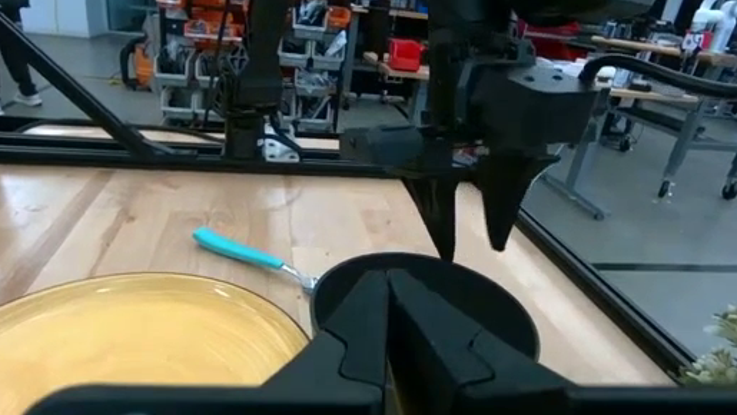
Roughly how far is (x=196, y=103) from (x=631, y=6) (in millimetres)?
2158

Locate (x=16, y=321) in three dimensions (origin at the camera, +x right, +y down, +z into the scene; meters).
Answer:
(-0.264, 0.085, 0.327)

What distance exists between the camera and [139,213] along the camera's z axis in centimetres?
52.2

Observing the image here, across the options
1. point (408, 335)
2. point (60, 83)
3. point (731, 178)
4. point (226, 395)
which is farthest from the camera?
point (731, 178)

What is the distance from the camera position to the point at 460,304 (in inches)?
14.47

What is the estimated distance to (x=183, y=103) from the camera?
2.168 meters

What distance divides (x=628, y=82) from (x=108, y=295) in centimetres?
298.8

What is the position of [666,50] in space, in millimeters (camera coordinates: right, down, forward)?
(2061, -1089, 3328)

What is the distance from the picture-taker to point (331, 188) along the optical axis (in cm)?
66.3

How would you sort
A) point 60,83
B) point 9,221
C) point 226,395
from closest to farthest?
point 226,395 < point 9,221 < point 60,83

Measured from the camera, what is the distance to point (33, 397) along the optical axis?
280 mm

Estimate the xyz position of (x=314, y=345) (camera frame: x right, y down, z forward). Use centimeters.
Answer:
(-0.8, 2.0, 6.8)

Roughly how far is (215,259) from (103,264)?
4.12 inches

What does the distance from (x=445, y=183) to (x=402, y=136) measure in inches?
1.98

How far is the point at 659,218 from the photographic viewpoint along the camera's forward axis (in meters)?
2.931

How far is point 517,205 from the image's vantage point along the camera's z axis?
34.4 cm

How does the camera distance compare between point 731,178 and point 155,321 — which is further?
point 731,178

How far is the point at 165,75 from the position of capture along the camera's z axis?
2118 mm

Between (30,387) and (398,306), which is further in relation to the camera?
(30,387)

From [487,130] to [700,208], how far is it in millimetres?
3576

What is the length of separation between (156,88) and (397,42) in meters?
1.224

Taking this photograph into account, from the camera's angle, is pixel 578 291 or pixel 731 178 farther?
pixel 731 178

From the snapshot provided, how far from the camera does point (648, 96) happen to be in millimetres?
2645
